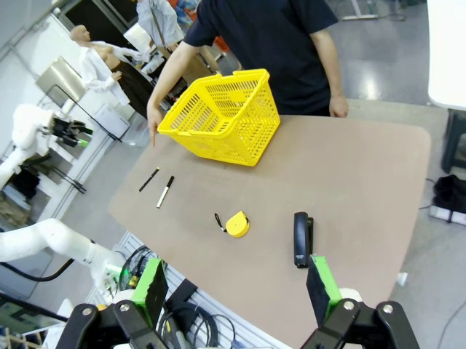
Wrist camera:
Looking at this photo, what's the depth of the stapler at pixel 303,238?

about 526 millimetres

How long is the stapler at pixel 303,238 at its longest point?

about 120 millimetres

